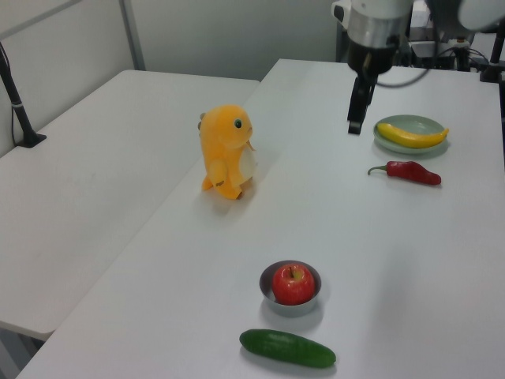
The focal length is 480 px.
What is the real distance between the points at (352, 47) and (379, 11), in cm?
8.5
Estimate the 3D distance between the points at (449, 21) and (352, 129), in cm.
25.5
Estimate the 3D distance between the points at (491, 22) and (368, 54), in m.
0.187
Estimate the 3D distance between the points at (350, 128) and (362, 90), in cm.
8.2
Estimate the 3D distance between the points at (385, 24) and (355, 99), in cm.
12.4
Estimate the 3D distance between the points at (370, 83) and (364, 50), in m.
0.060
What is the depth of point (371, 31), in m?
0.715
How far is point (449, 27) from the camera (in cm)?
63.6
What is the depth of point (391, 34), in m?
0.716
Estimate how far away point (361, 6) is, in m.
0.702
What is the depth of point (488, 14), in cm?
60.9
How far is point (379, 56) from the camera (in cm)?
75.0
